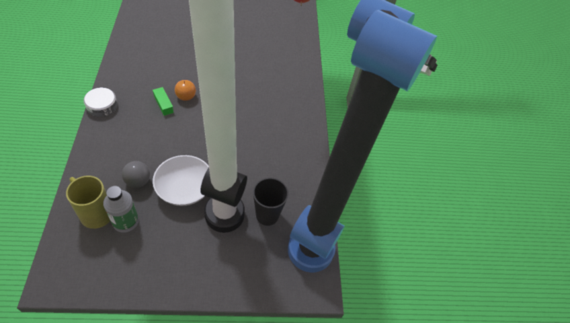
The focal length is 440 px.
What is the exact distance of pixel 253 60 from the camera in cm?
142.5

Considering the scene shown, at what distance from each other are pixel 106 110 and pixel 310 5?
85.1 cm

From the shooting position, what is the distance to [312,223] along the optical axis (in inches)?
35.83

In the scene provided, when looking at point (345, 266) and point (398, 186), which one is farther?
point (398, 186)

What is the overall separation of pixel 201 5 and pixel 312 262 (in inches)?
25.50

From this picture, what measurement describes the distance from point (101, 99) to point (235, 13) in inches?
23.45

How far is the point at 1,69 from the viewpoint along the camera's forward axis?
2.442 meters

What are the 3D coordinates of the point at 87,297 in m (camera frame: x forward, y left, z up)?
(0.937, 0.424, -0.292)

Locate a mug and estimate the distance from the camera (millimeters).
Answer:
(86, 194), 1034 millimeters

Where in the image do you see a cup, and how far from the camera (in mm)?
(269, 197), 1084 mm

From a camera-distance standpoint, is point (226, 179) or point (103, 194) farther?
point (103, 194)

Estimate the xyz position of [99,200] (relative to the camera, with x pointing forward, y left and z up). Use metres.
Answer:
(0.963, 0.410, -0.087)

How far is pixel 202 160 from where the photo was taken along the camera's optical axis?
1123mm

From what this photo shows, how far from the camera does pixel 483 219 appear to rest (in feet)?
7.196

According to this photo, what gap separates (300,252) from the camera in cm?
101.1

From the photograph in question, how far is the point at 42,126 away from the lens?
7.374 feet

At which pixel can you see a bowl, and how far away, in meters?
(180,180), 1.127 meters

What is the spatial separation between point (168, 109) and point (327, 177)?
0.618 m

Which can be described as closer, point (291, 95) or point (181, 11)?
point (291, 95)

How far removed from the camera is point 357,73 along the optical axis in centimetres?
235.5

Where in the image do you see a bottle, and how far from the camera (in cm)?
(120, 209), 95.7 cm
